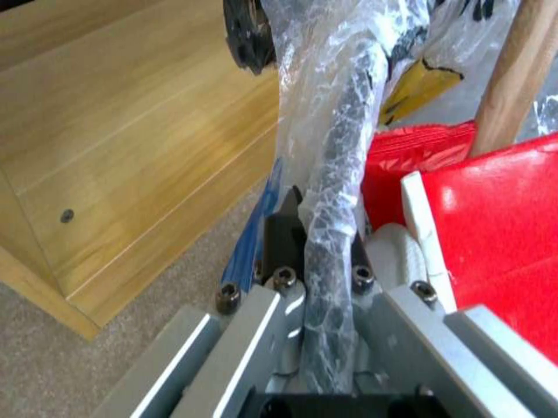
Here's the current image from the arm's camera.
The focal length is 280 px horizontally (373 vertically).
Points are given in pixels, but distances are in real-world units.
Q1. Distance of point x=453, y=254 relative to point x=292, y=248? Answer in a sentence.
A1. From point x=292, y=248 to point x=453, y=254 it is 0.089 metres.

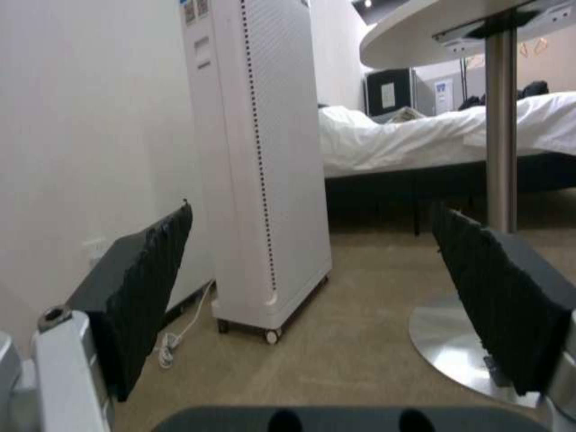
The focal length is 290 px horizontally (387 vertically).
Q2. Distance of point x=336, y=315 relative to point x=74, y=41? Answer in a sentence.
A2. From point x=74, y=41 to point x=336, y=315 it is 1.253 metres.

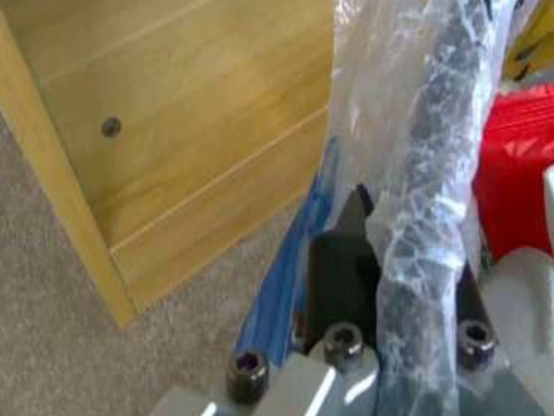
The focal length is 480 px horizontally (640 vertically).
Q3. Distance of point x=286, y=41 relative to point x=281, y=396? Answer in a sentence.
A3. From point x=281, y=396 to point x=286, y=41 it is 0.348 metres.

